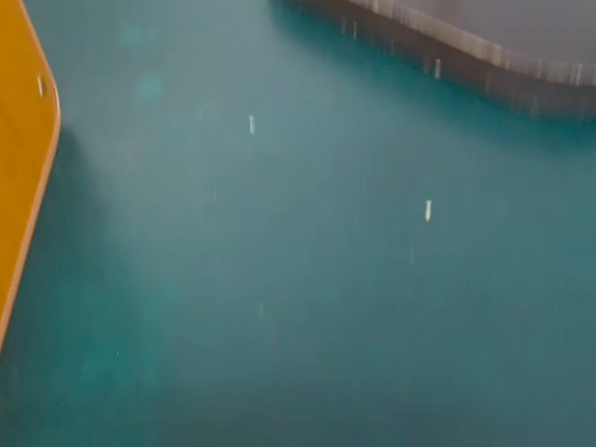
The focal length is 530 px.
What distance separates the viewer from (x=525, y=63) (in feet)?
0.803

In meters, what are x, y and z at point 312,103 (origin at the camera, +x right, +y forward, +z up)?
(0.005, 0.253, 0.052)

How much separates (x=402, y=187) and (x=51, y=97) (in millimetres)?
152

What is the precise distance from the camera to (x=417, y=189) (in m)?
0.224

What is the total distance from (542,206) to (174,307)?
147 mm

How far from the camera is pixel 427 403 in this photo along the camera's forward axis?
0.169 m

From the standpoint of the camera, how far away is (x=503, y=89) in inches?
9.95

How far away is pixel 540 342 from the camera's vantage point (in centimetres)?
18.4

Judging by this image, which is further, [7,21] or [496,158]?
[496,158]

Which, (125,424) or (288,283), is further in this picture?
(288,283)

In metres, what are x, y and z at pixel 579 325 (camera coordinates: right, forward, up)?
(0.093, 0.189, -0.033)

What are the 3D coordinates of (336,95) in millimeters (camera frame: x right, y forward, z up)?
(17, 258, 56)

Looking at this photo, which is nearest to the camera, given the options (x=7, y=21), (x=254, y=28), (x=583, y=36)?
(x=7, y=21)

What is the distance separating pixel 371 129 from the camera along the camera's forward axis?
0.803 feet

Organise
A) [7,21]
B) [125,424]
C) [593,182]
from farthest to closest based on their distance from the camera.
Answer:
[593,182] → [7,21] → [125,424]

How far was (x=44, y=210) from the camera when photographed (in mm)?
206

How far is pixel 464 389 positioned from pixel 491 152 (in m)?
0.105

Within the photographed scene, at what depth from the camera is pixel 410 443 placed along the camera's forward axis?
0.160m

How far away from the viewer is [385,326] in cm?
18.4

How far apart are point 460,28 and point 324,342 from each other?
0.154m

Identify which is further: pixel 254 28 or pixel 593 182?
pixel 254 28

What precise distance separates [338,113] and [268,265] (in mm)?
86

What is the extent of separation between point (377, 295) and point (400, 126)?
86mm
